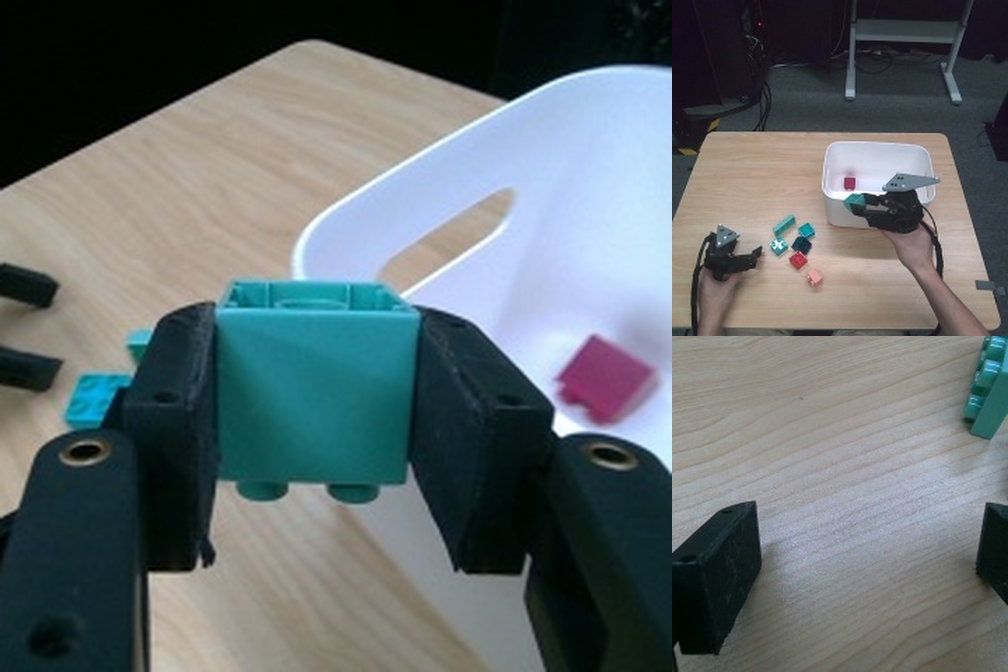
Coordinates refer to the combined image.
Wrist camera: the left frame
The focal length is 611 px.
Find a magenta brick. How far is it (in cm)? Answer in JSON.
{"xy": [609, 379], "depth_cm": 28.4}
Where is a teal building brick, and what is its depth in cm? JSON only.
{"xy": [314, 382], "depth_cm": 9.9}
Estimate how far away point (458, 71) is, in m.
1.222
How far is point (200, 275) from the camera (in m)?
0.422
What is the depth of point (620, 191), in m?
0.266
